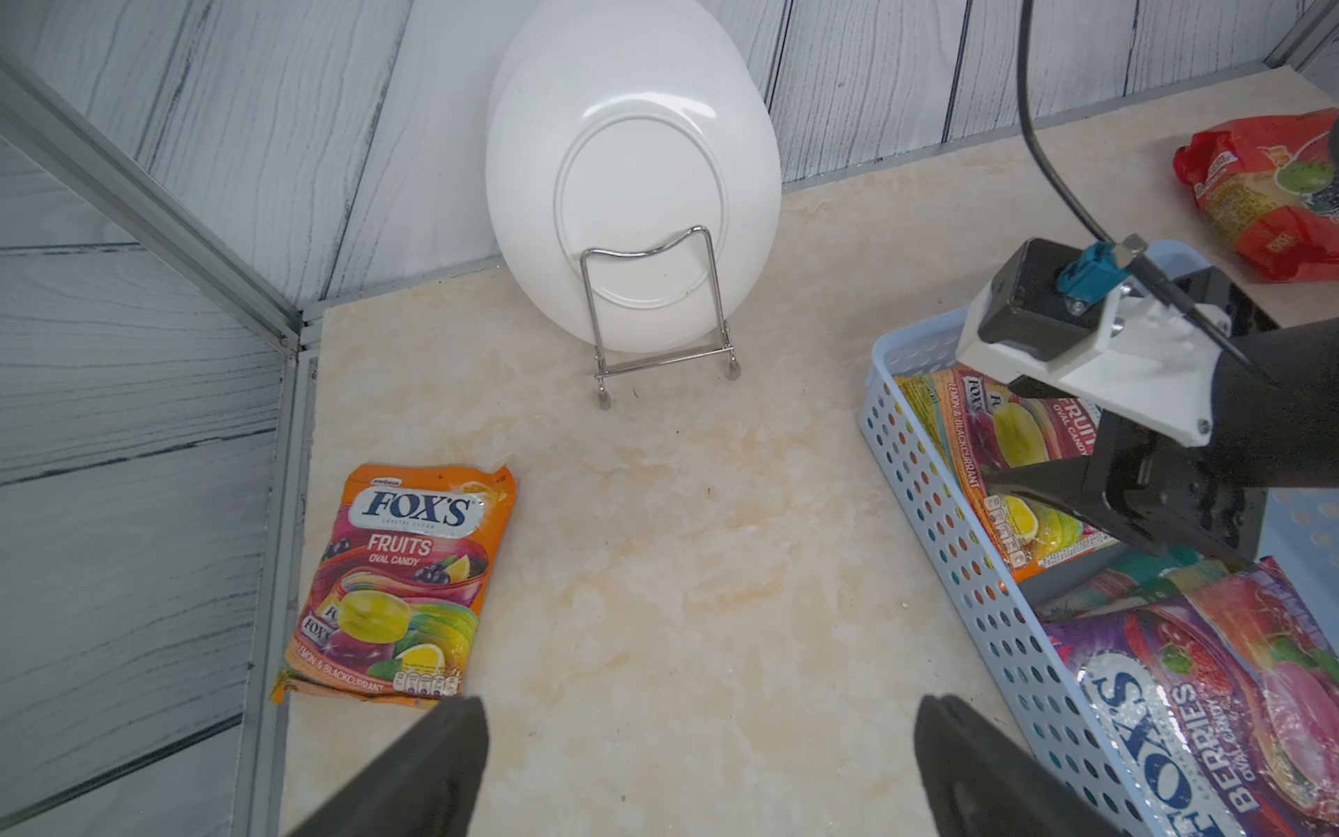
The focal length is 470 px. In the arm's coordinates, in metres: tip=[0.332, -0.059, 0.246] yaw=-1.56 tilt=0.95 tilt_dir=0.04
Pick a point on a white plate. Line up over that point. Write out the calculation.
White plate: pixel (630, 126)
Going straight down, the gripper lands at: (701, 706)
Gap right in the image ~ -0.034 m
Gap up in the image ~ 0.281 m
Image right, in the arm's axes = (cos(yaw), sin(yaw)) = (cos(-1.56), sin(-1.56)) = (0.011, -1.000)
Image up, in the arm's axes = (-sin(yaw), cos(yaw)) = (1.000, 0.011)
Move = gap right * image right + gap up * image up = -0.034 * (0.011, -1.000) + 0.281 * (1.000, 0.011) = (0.281, 0.037) m
Target = tip + move = (0.332, -0.059) + (0.281, 0.037) = (0.613, -0.022) m
Distance to move = sqrt(0.281**2 + 0.037**2) = 0.283 m
Lined up to begin with (within 0.02 m)? 0.283 >= 0.02, so no
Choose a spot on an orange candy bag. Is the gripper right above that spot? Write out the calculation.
Orange candy bag: pixel (388, 623)
Going straight down, the gripper lands at: (701, 706)
Gap right in the image ~ -0.206 m
Gap up in the image ~ 0.045 m
Image right, in the arm's axes = (cos(yaw), sin(yaw)) = (cos(-1.56), sin(-1.56)) = (0.011, -1.000)
Image up, in the arm's axes = (-sin(yaw), cos(yaw)) = (1.000, 0.011)
Move = gap right * image right + gap up * image up = -0.206 * (0.011, -1.000) + 0.045 * (1.000, 0.011) = (0.043, 0.206) m
Target = tip + move = (0.332, -0.059) + (0.043, 0.206) = (0.375, 0.147) m
Distance to move = sqrt(0.043**2 + 0.206**2) = 0.210 m
Lined up (within 0.02 m)? 0.210 >= 0.02, so no
